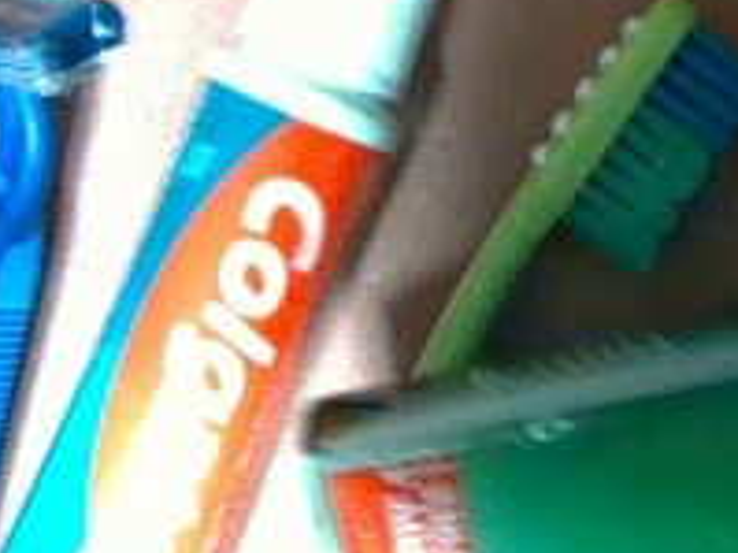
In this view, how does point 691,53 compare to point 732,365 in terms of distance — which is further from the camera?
point 691,53

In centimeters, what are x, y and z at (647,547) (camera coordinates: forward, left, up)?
(11.1, -2.6, -2.6)

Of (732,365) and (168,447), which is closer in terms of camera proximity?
(732,365)

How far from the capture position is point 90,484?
14.2 centimetres

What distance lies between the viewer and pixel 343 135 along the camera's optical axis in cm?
13.6

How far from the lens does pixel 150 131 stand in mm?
151

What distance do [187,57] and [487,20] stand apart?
1.41 inches

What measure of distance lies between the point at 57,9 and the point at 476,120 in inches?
1.87

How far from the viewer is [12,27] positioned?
5.57 inches

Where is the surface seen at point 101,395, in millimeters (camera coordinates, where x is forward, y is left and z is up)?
(141, 28, -13)

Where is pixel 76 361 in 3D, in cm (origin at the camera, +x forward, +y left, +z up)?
(15.1, 3.3, -1.0)

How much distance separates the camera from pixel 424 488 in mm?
114

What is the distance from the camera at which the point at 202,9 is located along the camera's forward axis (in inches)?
5.94

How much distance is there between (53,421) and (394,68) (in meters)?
0.057

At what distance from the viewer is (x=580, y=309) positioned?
0.479 ft

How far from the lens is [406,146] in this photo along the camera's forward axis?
149 mm

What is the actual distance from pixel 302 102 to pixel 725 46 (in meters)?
0.049

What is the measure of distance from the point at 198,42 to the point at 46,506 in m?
0.056

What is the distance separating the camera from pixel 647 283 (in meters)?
0.145

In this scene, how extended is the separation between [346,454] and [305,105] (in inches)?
1.59
